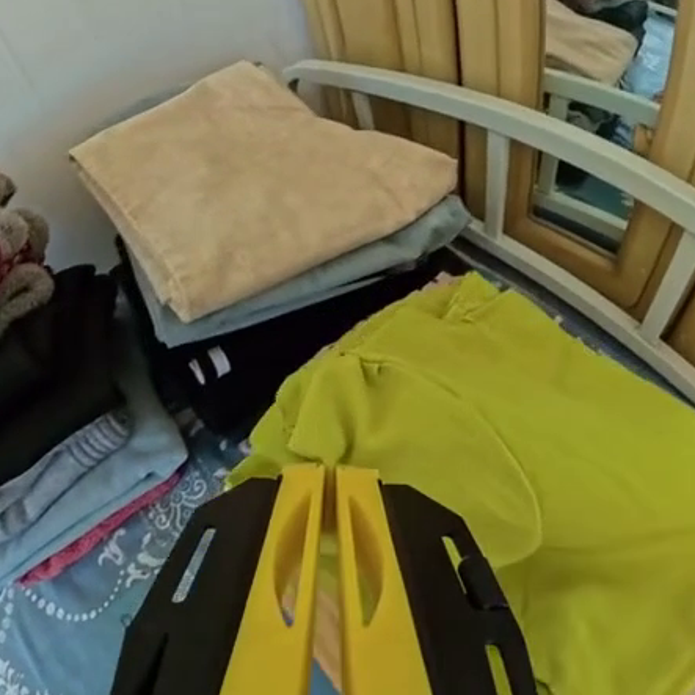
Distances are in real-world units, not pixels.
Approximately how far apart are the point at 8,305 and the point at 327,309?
1.162 ft

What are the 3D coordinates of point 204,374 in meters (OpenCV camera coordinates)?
(-0.161, 0.025, 0.483)

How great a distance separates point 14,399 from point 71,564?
29.2 cm

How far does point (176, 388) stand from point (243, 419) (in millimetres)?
105

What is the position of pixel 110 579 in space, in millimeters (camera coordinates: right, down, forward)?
(-315, 286, 464)

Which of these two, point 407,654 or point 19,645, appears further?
point 19,645

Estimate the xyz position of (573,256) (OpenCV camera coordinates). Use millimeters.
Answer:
(352, -160, 657)

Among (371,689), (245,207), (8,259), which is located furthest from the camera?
(245,207)

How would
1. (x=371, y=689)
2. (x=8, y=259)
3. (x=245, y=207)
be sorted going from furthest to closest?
(x=245, y=207)
(x=8, y=259)
(x=371, y=689)

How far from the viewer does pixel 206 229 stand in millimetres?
447

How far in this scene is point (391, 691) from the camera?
2.08 inches

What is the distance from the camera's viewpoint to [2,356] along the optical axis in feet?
1.10

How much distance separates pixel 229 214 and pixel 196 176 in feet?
0.26

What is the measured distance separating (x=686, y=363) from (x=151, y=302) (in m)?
0.69

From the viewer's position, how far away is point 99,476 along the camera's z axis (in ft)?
1.44

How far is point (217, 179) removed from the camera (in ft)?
1.61

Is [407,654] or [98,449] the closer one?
[407,654]

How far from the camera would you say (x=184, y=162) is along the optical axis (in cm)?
49.8

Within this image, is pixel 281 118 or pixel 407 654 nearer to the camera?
pixel 407 654

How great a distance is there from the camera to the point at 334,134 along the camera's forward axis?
56.8cm

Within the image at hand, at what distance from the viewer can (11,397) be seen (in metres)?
0.34

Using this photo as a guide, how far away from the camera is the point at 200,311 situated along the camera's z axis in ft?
1.34

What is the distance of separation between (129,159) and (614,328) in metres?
0.67
